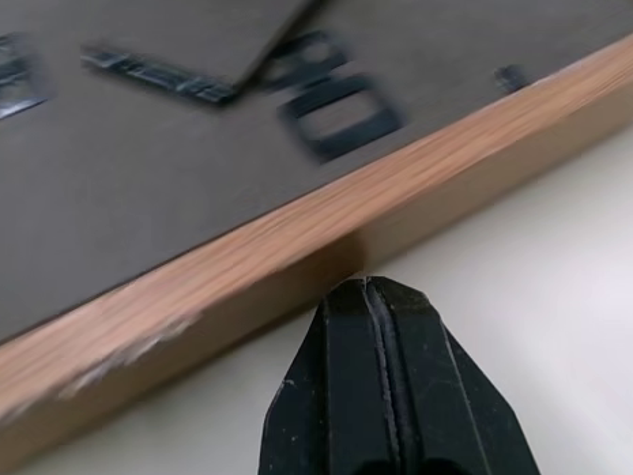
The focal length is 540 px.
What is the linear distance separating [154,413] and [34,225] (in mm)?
41

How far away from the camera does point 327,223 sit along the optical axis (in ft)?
0.292

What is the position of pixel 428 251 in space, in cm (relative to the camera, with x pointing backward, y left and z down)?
(-11.6, -2.4, 0.3)

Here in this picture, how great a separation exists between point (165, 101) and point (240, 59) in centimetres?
1.7

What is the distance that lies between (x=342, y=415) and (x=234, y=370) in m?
0.046

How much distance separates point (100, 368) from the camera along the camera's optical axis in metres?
0.077

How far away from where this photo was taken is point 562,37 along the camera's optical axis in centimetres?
11.0

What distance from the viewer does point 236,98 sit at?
10.4 cm

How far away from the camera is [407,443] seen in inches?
2.35

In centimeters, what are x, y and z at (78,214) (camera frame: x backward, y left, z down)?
(-9.0, 4.0, -0.4)

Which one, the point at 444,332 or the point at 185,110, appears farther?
the point at 185,110

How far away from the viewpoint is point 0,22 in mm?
117

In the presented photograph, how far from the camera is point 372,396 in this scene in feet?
0.206

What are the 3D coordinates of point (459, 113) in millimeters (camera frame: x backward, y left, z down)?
(-103, -27, -23)

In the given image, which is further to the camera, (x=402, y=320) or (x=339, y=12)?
(x=339, y=12)

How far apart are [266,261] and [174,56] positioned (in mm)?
51

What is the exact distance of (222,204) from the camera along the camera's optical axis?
9.1 centimetres

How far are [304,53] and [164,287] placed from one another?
0.186 ft

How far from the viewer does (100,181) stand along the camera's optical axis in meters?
0.094

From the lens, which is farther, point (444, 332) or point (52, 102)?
point (52, 102)
